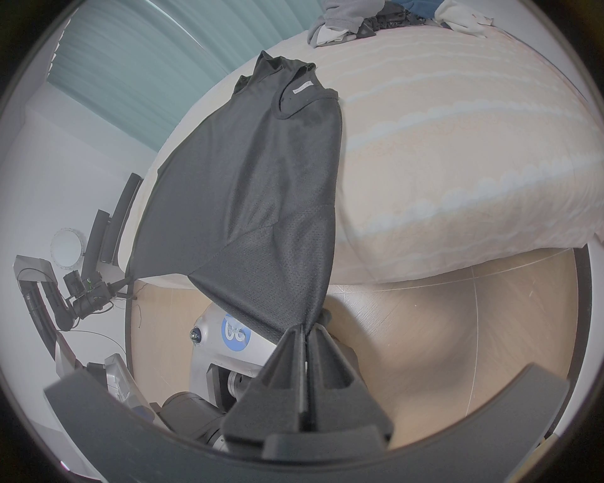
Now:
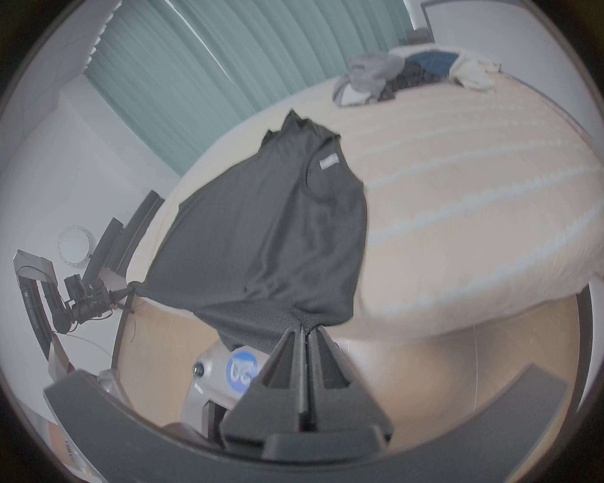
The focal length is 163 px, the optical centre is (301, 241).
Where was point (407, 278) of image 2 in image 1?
[397, 181]
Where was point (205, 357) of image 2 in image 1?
[200, 321]
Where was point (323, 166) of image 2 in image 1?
[296, 91]
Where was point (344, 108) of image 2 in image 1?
[319, 46]
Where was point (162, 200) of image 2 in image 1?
[143, 179]
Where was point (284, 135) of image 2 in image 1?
[257, 77]
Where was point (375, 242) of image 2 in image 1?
[354, 147]
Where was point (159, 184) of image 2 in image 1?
[138, 165]
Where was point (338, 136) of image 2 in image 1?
[312, 65]
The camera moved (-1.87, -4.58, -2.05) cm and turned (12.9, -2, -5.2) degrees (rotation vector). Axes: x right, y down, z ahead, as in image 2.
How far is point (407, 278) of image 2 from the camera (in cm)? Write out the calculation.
Match in image 1: (397, 181)
Lens distortion: too large to triangulate
Estimated depth ≈ 12.6 cm
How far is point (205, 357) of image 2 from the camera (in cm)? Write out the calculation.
Match in image 1: (200, 321)
Lens distortion: too large to triangulate
Estimated depth ≈ 34.6 cm
